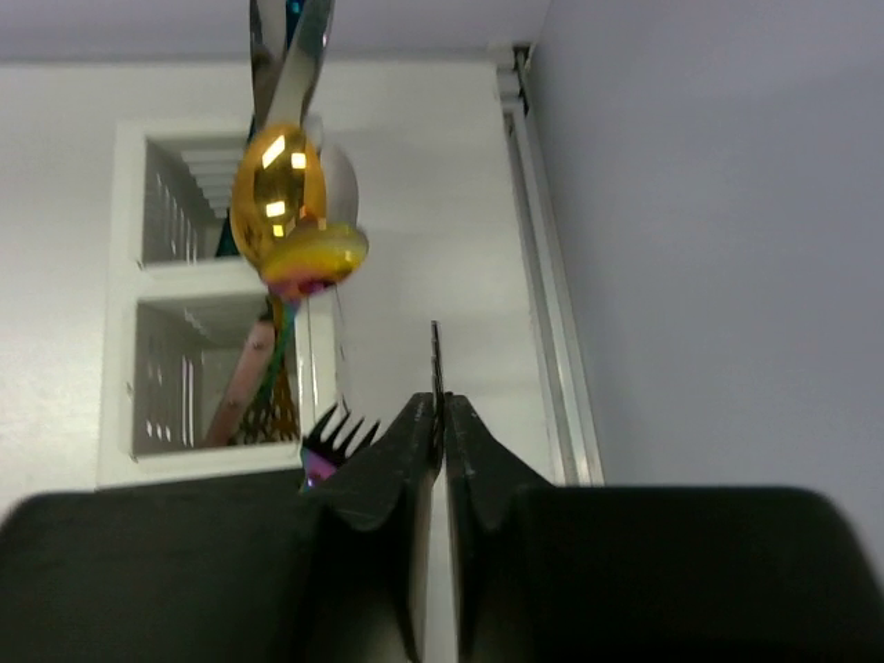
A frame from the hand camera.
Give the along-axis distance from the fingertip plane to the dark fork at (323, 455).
3.0 centimeters
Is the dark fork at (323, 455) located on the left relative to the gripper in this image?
yep
